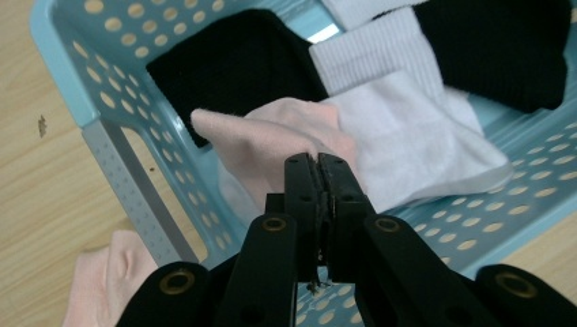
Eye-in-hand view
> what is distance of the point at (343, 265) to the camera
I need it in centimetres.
The point at (343, 265) sits about 8.2 centimeters away.
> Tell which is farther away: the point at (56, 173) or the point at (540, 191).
the point at (56, 173)
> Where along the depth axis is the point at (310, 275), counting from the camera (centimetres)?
8.3 centimeters, roughly.
